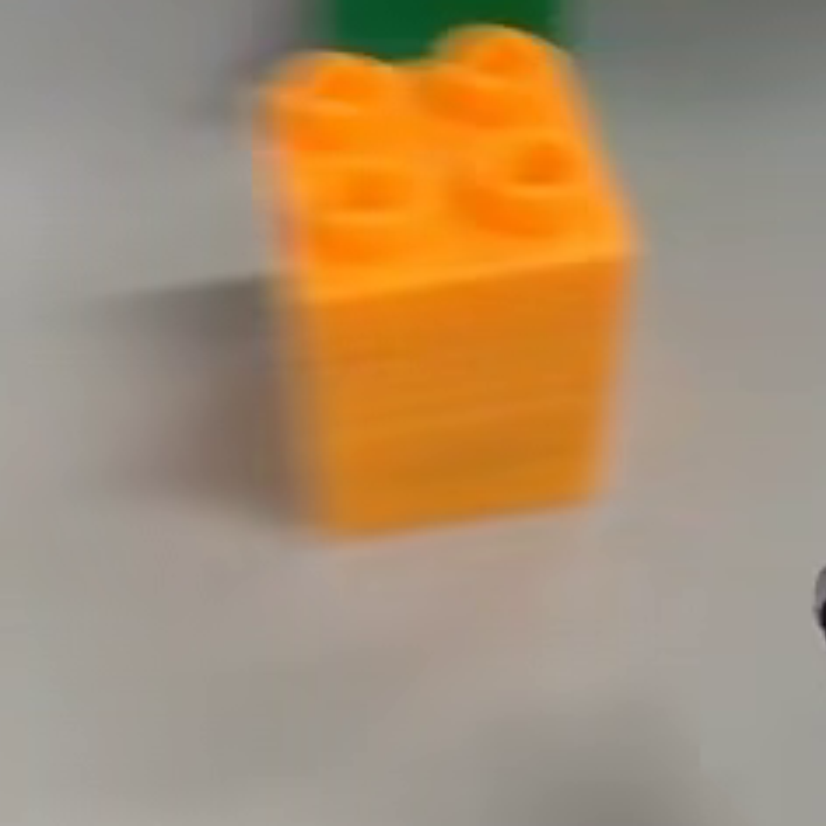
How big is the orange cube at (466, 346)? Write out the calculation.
Real span ≈ 4.6 cm
Edge pixels: (436, 53), (483, 513)
Apparent span = √((483 − 436)² + (513 − 53)²) = 462 px
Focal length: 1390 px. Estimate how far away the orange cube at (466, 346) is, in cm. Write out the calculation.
Depth = focal length × real span ÷ apparent span = 1390 × 4.6 ÷ 462 = 13.8 cm
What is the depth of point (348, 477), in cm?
14.0
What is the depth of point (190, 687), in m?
0.135
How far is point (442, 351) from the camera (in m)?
0.129
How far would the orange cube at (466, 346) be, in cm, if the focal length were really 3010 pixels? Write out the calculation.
Depth = focal length × real span ÷ apparent span = 3010 × 4.6 ÷ 462 = 30.0 cm
